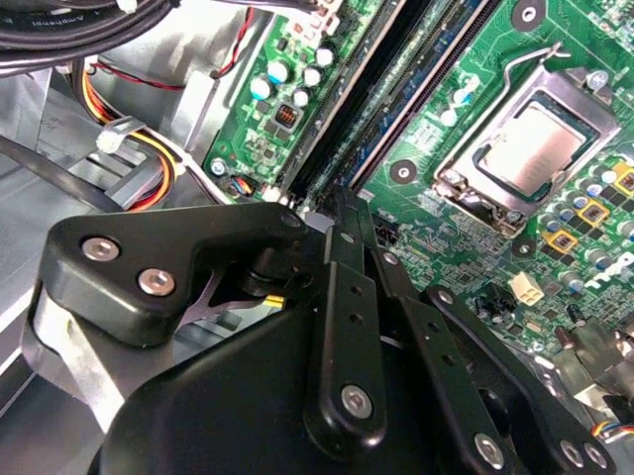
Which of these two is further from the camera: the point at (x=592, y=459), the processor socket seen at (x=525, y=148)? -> processor socket seen at (x=525, y=148)
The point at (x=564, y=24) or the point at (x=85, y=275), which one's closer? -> point at (x=85, y=275)
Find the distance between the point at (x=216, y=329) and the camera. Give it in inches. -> 10.0
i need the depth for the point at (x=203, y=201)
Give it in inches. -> 8.1
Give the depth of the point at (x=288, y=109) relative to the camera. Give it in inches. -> 6.3
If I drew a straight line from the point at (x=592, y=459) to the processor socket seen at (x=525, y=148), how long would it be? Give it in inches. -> 4.8
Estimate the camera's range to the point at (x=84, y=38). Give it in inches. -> 4.3
